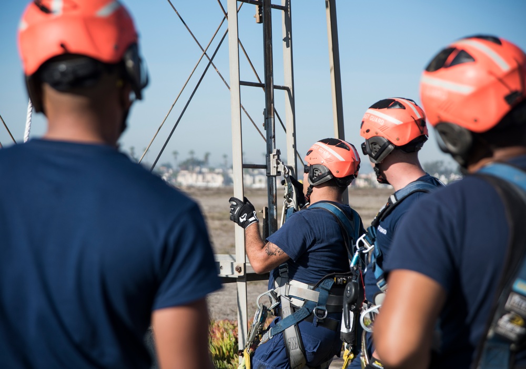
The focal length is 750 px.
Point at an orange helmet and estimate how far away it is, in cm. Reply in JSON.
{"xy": [392, 127], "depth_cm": 309.0}
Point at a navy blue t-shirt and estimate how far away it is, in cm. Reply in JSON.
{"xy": [390, 232], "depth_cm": 293.8}
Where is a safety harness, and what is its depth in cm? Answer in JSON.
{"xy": [379, 217], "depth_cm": 296.6}
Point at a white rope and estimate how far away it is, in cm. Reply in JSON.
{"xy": [28, 121], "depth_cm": 258.6}
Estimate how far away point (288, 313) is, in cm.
352.3
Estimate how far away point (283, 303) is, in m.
3.550
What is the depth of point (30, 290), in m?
1.847
